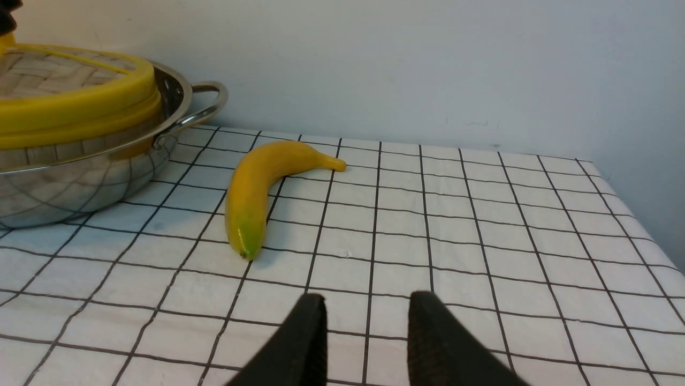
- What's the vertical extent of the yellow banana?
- 3.2 cm
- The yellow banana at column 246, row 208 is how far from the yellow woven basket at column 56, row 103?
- 15.5 cm
